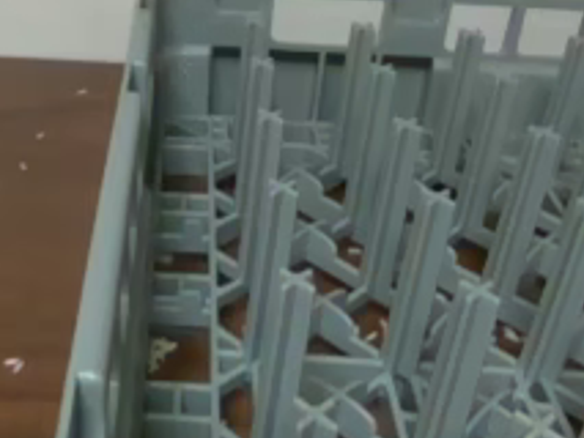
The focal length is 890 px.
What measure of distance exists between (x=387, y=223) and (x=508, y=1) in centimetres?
16.2

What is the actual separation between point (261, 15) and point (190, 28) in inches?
1.53

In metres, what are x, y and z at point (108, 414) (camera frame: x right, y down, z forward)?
(-0.045, 0.047, 0.212)

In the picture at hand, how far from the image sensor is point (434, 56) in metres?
0.48

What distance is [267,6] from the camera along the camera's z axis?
0.48 meters

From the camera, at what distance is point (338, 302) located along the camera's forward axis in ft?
1.29

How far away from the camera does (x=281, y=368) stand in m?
0.27

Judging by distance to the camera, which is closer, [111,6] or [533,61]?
[533,61]

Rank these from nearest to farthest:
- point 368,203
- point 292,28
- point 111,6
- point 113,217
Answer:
point 113,217
point 368,203
point 292,28
point 111,6

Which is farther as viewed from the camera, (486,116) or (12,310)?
(486,116)

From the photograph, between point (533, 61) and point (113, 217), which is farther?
point (533, 61)

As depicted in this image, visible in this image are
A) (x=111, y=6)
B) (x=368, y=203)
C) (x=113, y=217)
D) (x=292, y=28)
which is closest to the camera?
(x=113, y=217)

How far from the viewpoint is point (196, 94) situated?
0.49m

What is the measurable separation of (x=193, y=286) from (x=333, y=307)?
5.9 cm

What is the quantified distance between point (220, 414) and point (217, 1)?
0.24 metres

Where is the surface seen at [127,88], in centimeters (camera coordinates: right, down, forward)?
(-6.3, -5.0, 33.3)

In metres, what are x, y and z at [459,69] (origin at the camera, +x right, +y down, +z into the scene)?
(0.083, -0.077, 0.475)

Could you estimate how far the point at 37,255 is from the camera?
40.0cm

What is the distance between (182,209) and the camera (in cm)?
43.0

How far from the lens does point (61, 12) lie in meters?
0.57

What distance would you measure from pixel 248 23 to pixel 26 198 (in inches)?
5.97

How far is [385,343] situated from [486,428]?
0.05 m

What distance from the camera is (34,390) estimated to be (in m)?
0.33
